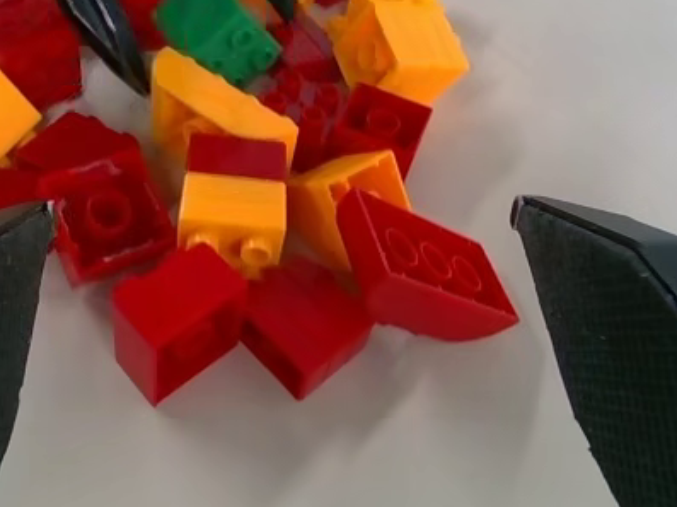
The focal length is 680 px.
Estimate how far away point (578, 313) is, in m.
0.086
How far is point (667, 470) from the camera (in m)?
0.068
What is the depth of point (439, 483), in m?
0.174
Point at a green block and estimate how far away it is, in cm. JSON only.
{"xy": [203, 21], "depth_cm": 24.0}
